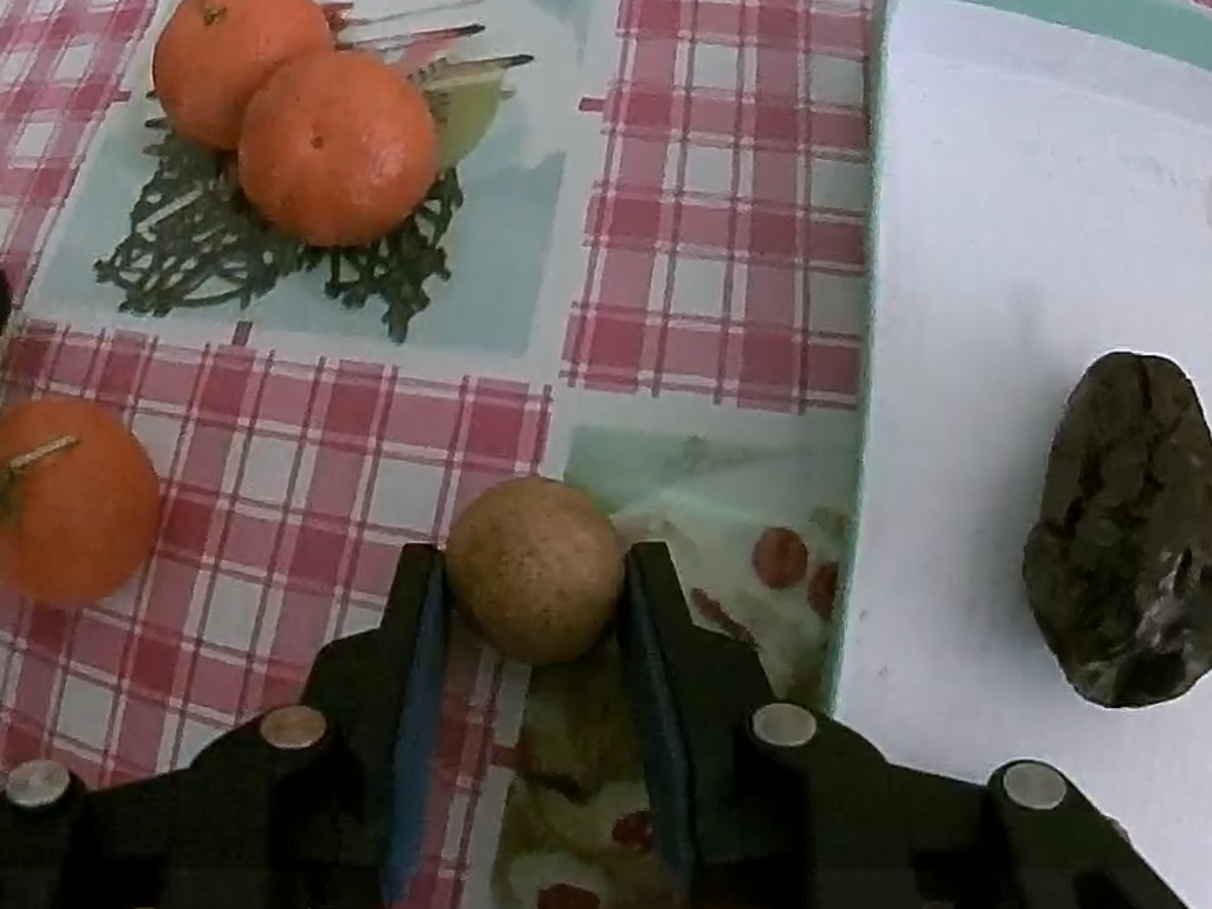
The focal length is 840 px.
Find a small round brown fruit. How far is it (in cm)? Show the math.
Location: (532, 552)
Endpoints: (471, 502), (602, 633)
Apparent size = √((602 − 471)² + (633 − 502)²) = 185 px
Real size ≈ 2.6 cm
Distance = focal length × real size / apparent size = 840 × 2.6 / 185 = 11.8 cm
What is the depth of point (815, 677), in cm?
11.8
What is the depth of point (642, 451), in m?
0.135
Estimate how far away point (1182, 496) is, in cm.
8.9
